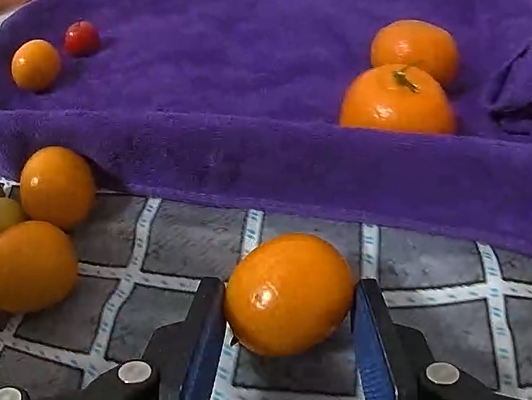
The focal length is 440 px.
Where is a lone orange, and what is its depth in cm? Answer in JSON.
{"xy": [289, 294], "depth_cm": 10.4}
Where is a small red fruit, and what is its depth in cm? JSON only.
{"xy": [81, 37], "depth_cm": 24.6}
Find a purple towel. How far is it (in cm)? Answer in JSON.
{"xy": [245, 96], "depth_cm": 20.7}
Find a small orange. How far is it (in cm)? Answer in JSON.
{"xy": [35, 64], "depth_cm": 21.6}
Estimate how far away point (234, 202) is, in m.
0.161
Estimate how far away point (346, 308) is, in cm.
10.9
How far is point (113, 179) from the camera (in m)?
0.167
